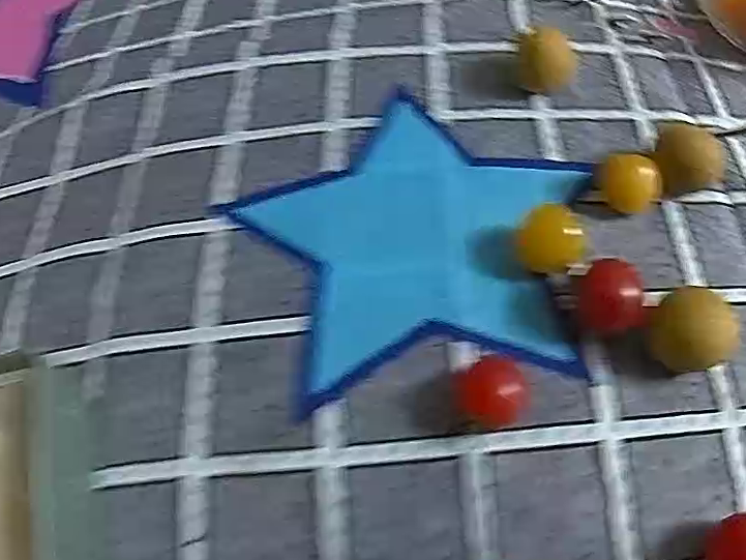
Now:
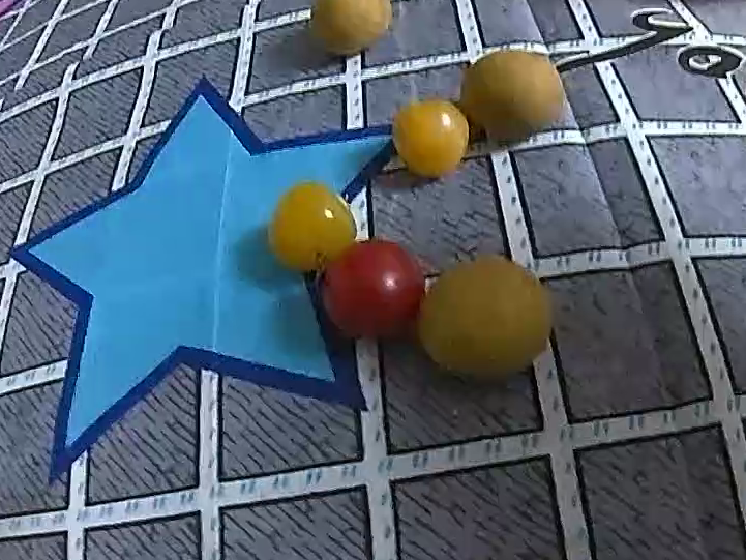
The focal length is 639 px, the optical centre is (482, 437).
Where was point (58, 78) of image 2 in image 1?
[229, 51]
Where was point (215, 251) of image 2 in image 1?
[447, 242]
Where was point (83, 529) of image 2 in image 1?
[339, 467]
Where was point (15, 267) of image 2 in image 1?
[220, 223]
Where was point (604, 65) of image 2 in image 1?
[735, 140]
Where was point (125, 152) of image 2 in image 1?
[332, 137]
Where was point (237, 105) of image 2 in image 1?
[441, 117]
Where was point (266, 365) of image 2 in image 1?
[511, 343]
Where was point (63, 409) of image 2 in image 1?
[306, 360]
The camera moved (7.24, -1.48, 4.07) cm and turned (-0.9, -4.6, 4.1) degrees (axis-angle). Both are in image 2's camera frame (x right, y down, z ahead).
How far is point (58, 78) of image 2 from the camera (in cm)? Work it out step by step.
Match in image 1: (229, 51)
Lens distortion: too large to triangulate
Depth ~ 18.9 cm
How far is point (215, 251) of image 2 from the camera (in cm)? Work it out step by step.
Match in image 1: (447, 242)
Lens distortion: too large to triangulate
Depth ~ 15.6 cm
